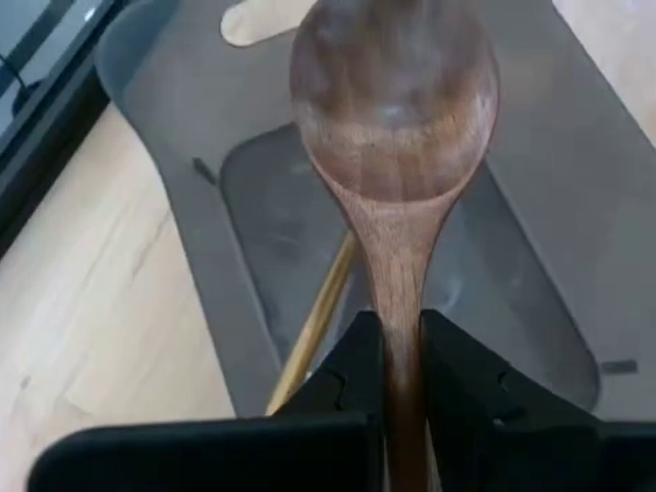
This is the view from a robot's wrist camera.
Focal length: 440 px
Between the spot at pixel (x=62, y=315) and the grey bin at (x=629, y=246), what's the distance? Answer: 239mm.
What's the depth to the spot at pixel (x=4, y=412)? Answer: 187mm.
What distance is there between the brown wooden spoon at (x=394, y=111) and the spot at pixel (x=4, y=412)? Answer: 196mm.
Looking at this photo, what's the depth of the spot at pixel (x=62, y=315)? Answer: 195mm.
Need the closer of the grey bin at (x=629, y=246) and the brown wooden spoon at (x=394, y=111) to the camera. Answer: The brown wooden spoon.
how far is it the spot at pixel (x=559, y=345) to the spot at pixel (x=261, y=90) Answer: 166mm.
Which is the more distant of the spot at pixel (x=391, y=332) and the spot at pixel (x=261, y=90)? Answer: The spot at pixel (x=261, y=90).
